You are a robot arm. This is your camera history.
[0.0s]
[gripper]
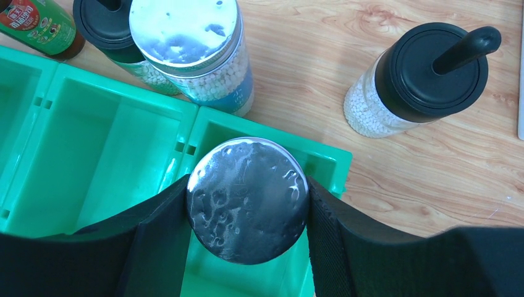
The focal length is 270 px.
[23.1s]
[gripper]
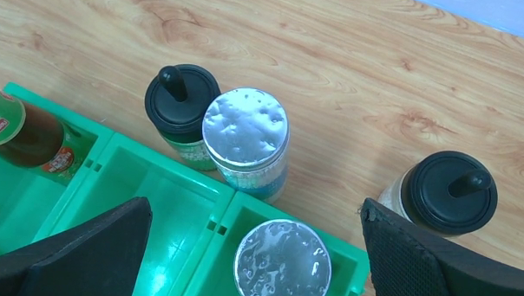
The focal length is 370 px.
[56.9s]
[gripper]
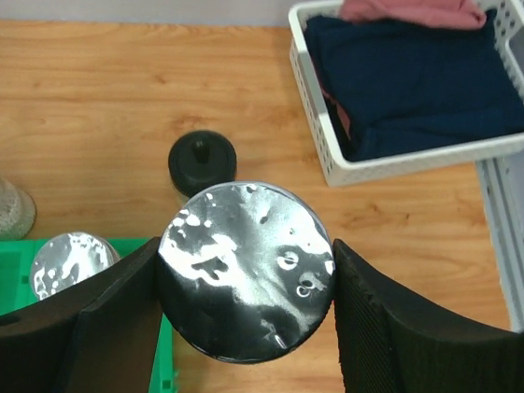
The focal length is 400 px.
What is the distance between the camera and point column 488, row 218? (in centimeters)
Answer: 50.1 centimeters or so.
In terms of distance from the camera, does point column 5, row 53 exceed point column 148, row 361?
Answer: Yes
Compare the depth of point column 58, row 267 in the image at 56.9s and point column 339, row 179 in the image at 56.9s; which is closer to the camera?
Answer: point column 58, row 267 in the image at 56.9s
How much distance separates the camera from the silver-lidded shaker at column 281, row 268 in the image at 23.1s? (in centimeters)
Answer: I'd say 21.4 centimeters.
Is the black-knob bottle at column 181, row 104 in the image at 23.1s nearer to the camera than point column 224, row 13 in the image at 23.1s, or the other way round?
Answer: the black-knob bottle at column 181, row 104 in the image at 23.1s
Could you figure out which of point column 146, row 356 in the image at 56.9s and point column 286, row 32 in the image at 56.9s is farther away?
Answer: Probably point column 286, row 32 in the image at 56.9s.
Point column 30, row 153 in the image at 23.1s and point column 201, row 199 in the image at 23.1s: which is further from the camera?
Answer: The farther one is point column 201, row 199 in the image at 23.1s.
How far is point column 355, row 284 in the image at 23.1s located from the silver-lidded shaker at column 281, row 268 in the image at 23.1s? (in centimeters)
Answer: The distance is about 9.2 centimeters.
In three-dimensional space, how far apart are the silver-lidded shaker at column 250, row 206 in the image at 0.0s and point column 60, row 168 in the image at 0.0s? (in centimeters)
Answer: Estimated: 20.5 centimeters.
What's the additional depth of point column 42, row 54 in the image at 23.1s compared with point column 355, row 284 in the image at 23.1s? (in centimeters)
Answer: 17.8 centimeters more distance.
